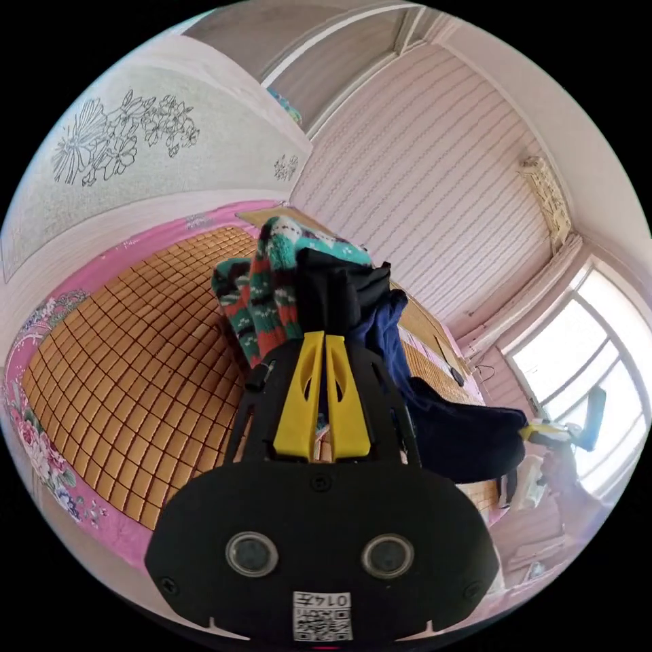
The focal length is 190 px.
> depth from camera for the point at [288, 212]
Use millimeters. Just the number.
1507
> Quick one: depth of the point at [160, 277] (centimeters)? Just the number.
41.0
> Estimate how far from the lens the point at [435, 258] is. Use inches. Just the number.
76.0
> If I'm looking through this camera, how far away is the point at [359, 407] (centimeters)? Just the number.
7.5
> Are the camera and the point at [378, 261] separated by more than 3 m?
No
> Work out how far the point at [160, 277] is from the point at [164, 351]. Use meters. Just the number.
0.251
